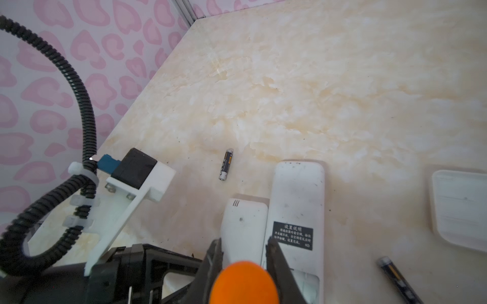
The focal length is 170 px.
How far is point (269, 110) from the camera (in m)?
0.264
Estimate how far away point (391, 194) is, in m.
0.157
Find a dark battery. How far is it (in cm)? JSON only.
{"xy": [225, 166], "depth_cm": 24.0}
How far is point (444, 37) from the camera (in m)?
0.204
